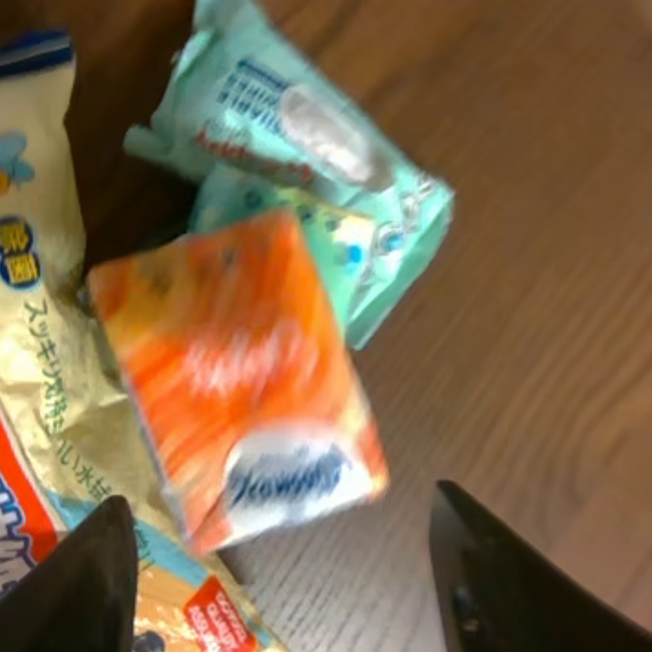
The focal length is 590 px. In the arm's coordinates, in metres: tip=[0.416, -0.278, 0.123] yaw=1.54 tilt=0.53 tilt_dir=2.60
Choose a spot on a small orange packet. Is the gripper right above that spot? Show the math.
Small orange packet: pixel (214, 311)
Where the gripper would land: (217, 483)
Offset right in the image: about -0.001 m
Offset up in the image: about 0.040 m
Image right, in the arm's axes = (cos(yaw), sin(yaw)) = (cos(1.54), sin(1.54)) = (0.031, 1.000)
Image up, in the arm's axes = (-sin(yaw), cos(yaw)) = (-1.000, 0.031)
Move = offset right * image right + offset up * image up = -0.001 * (0.031, 1.000) + 0.040 * (-1.000, 0.031) = (-0.040, 0.000) m
New position = tip + move = (0.416, -0.278) + (-0.040, 0.000) = (0.376, -0.278) m
Distance to move = sqrt((-0.040)^2 + 0.000^2) = 0.040 m
Lined up (within 0.02 m)? 0.040 >= 0.02, so no
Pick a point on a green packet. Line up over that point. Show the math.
Green packet: pixel (251, 112)
Where the gripper would land: (217, 483)
Offset right in the image: about 0.018 m
Offset up in the image: about 0.105 m
Image right, in the arm's axes = (cos(yaw), sin(yaw)) = (cos(1.54), sin(1.54)) = (0.031, 1.000)
Image up, in the arm's axes = (-sin(yaw), cos(yaw)) = (-1.000, 0.031)
Move = offset right * image right + offset up * image up = 0.018 * (0.031, 1.000) + 0.105 * (-1.000, 0.031) = (-0.104, 0.021) m
New position = tip + move = (0.416, -0.278) + (-0.104, 0.021) = (0.312, -0.257) m
Distance to move = sqrt((-0.104)^2 + 0.021^2) = 0.106 m
Lined up before moving (within 0.02 m)? 0.106 >= 0.02, so no
